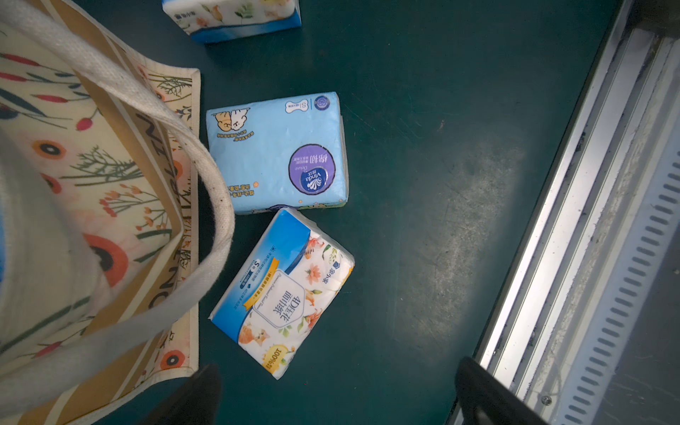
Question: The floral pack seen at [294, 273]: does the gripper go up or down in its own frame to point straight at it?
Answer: Down.

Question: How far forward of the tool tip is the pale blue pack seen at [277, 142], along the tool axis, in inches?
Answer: 7 inches.

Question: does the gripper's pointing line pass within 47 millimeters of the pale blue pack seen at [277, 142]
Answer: No.

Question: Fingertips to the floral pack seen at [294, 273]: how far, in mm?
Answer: Roughly 126 millimeters.

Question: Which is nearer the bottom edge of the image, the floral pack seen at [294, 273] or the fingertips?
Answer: The fingertips.

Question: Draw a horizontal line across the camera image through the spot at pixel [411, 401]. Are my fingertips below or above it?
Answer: Above.

